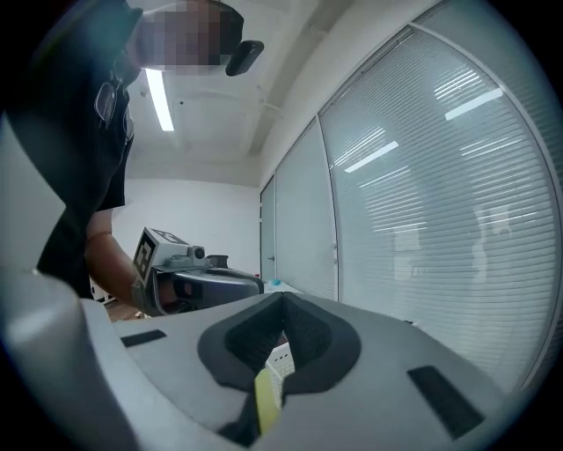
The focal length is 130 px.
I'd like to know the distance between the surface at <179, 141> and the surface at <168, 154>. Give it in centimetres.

46.3 cm

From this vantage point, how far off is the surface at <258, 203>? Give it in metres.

2.777 m

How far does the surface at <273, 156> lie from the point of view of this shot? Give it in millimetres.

2097 mm

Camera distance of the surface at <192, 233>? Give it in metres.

2.205 m

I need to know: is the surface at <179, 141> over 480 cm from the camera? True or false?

false

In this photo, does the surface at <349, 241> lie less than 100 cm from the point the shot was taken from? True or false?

true

